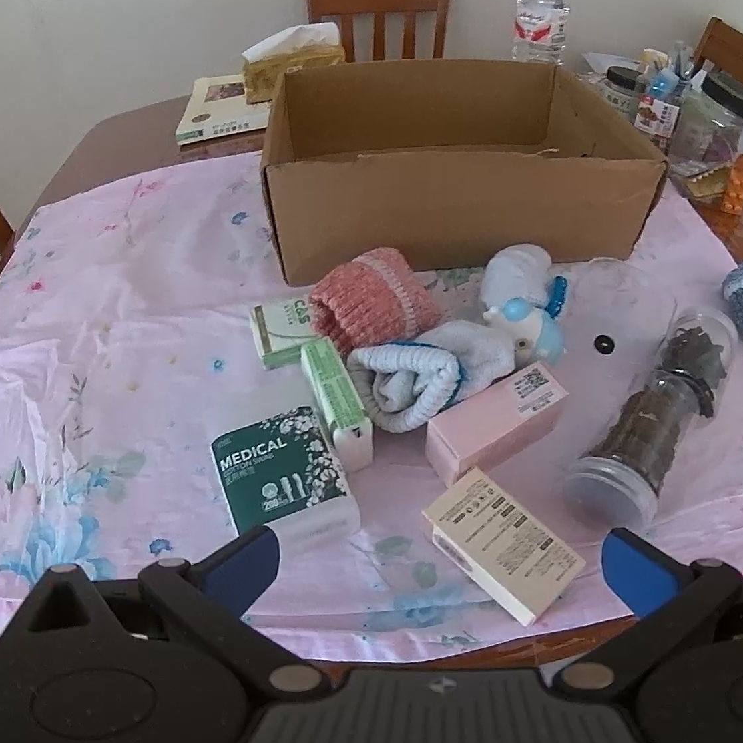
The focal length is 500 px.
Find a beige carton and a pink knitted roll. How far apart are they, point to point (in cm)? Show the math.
Beige carton: at (505, 553), depth ≈ 23.3 cm
Pink knitted roll: at (374, 298), depth ≈ 29.4 cm
Gap in the image plane ≈ 15.4 cm
Depth gap = 29.4 - 23.3 = 6.1 cm
Distance = sqrt(gap in the image plane^2 + depth gap^2) = sqrt(15.4^2 + 6.1^2) = 16.6 cm
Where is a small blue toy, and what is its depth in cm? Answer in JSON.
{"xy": [530, 328], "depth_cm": 28.8}
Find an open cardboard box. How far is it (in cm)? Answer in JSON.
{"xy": [447, 185], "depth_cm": 30.5}
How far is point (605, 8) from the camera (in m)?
1.058
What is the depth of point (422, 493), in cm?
27.6
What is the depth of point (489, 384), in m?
0.269
